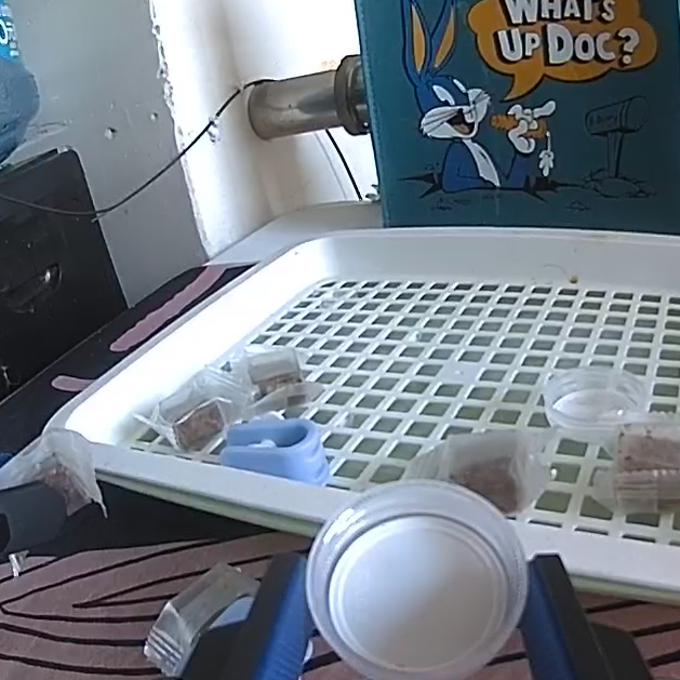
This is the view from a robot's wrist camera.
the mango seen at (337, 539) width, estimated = no mango in view
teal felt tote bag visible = yes
